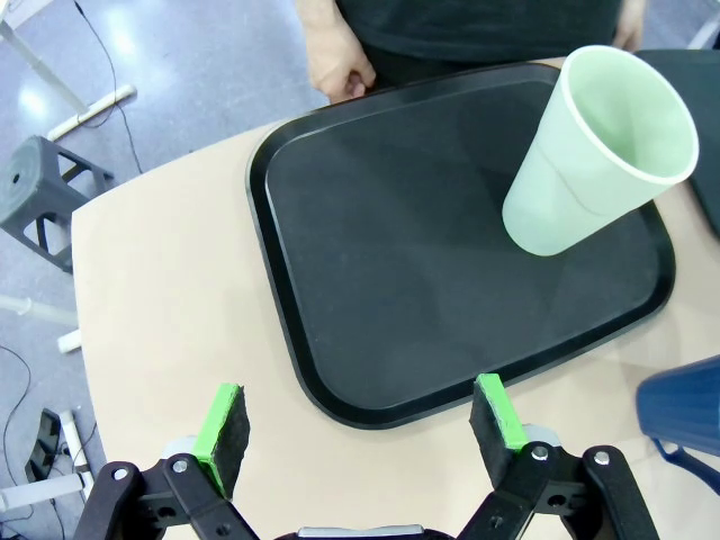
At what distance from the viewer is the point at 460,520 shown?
26.6cm

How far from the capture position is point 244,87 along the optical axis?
4.569 ft

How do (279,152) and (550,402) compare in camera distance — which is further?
(279,152)

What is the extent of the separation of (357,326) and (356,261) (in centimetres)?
5.0

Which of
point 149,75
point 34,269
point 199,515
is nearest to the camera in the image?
point 199,515

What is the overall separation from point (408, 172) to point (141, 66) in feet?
5.760

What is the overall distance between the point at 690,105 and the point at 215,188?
0.544 metres

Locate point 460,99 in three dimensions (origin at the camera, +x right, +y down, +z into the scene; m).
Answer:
(0.094, -0.165, 0.345)

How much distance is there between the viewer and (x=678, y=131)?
0.541ft

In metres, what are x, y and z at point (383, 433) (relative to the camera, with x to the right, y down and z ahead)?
(0.017, 0.115, 0.286)

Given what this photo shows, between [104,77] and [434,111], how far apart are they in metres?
1.880

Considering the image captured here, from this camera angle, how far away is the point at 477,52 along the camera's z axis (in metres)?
0.380

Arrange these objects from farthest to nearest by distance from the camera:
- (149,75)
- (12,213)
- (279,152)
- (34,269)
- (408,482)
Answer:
(149,75) > (34,269) > (12,213) > (279,152) > (408,482)

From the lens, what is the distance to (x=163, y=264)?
0.323 m

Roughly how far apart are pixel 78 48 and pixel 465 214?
7.696ft

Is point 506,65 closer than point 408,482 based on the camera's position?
No

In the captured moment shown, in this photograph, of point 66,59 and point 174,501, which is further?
point 66,59

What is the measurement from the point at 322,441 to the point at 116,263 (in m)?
0.239

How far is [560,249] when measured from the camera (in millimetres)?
291

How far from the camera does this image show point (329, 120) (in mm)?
341

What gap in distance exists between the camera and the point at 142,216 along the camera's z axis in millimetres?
335

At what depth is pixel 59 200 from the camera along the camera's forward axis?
100.6 centimetres

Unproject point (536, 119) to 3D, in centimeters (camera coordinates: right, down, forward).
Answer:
(16.6, -14.8, 33.8)
